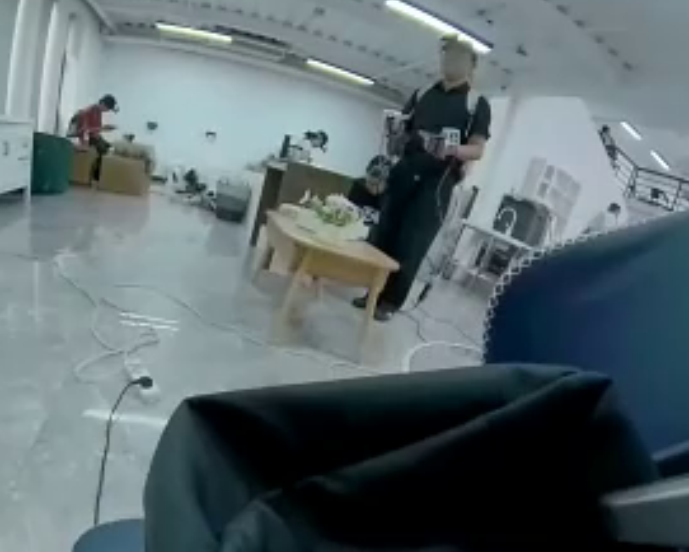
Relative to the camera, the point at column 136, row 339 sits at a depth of 1.2 meters.
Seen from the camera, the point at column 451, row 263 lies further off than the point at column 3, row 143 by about 3.0 meters.
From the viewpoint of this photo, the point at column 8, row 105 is 3.1 meters away.
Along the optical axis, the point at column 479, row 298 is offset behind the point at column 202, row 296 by 2.7 meters.
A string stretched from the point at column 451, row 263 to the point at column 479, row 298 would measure 0.9 meters.
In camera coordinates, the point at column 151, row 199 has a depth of 4.4 meters.
